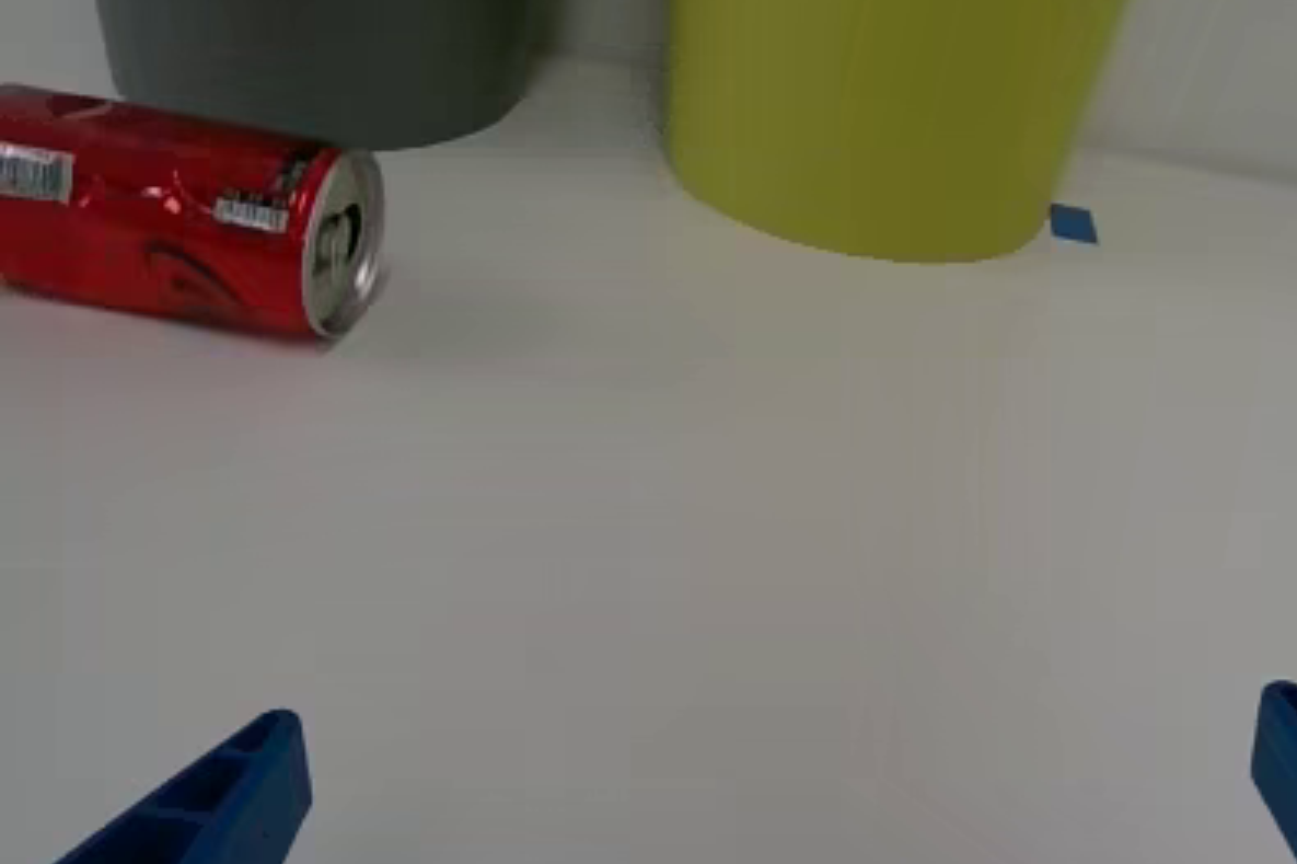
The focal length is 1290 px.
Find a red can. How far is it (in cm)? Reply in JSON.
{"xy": [90, 202], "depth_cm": 32.7}
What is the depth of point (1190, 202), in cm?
57.7
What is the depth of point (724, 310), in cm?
41.2
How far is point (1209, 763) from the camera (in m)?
0.266
